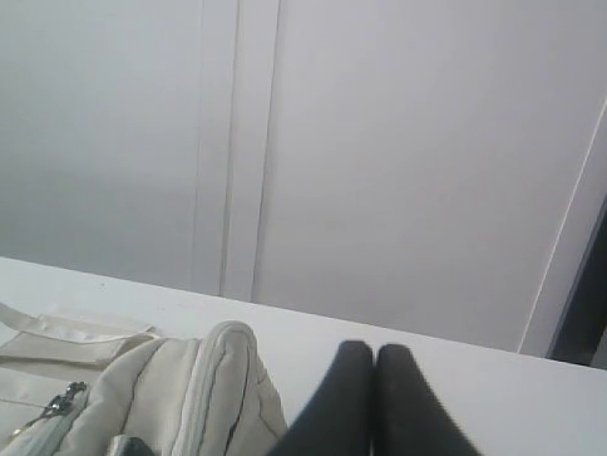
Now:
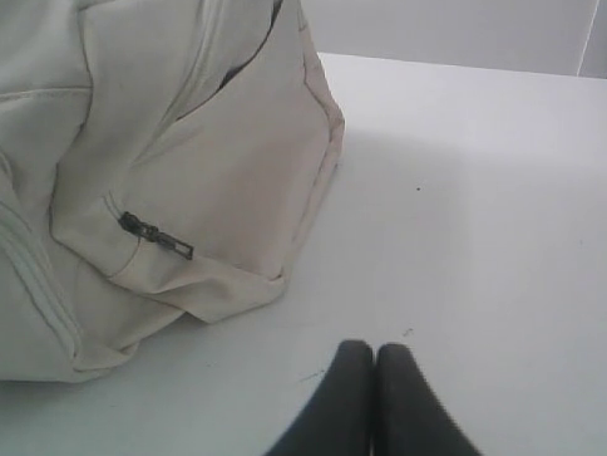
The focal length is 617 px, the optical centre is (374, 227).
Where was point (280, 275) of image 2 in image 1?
out of view
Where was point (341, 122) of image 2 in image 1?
hidden
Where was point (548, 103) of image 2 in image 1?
[503, 402]
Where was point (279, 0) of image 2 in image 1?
[233, 426]
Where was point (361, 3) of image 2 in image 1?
[337, 212]
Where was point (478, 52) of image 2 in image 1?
[446, 264]
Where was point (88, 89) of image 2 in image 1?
out of view
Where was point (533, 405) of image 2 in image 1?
out of view
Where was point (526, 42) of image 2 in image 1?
[491, 259]
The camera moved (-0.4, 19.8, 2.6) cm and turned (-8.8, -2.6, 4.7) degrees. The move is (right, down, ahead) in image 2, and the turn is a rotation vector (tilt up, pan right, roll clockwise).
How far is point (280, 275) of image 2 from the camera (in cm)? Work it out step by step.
In image 1: out of view, so can't triangulate
Depth by eye ≈ 38.6 cm
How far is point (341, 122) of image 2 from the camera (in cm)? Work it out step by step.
In image 1: hidden, so can't triangulate
Depth by eye ≈ 52.6 cm
